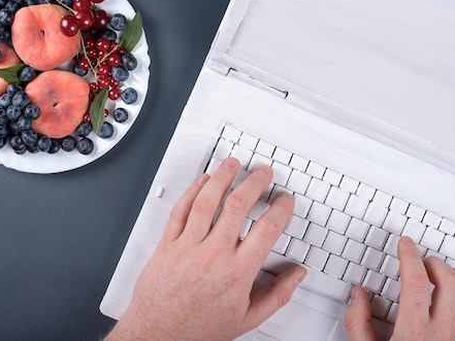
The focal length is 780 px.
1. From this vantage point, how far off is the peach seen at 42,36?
75.4 centimeters
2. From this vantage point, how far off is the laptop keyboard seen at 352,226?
68.5 centimeters
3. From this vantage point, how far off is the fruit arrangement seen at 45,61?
75.4 centimeters
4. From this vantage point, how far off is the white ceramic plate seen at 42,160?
77.1 centimeters
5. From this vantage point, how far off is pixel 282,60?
66.4 centimeters
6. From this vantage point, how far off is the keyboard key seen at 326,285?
69.7 centimeters
